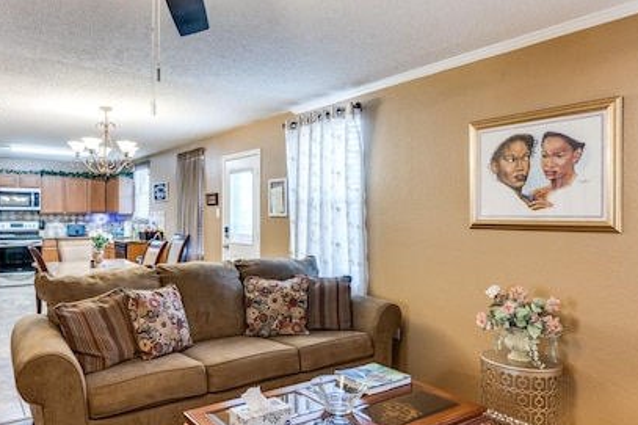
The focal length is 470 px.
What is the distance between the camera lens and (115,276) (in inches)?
118

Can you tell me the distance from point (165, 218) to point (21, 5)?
5.41m

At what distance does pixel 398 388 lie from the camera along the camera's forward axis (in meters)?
2.46

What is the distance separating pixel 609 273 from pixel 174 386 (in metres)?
2.45

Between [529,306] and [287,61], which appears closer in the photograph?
[529,306]

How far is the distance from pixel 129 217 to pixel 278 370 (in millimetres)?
7349

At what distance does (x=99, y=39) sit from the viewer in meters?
2.84

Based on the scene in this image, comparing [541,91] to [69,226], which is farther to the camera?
[69,226]

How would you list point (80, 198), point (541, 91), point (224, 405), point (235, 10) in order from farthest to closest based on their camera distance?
point (80, 198), point (541, 91), point (235, 10), point (224, 405)

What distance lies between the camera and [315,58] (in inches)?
132

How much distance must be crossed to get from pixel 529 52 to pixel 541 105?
349 millimetres

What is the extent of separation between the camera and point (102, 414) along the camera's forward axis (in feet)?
7.34

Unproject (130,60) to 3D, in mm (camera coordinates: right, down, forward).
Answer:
(-1324, -1061, 3215)

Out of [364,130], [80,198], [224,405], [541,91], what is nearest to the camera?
[224,405]

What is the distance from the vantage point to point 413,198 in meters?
3.76

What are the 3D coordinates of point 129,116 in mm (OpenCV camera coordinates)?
(-2073, -1036, 4968)

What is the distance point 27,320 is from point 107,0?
74.9 inches

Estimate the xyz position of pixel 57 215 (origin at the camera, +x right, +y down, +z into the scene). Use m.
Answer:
(-5.29, 0.06, 8.96)

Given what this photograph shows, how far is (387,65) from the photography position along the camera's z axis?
3547 millimetres

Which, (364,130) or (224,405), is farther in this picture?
(364,130)

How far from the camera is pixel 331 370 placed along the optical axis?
3200 mm

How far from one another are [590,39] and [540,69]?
0.28 meters

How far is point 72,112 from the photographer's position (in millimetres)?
4706
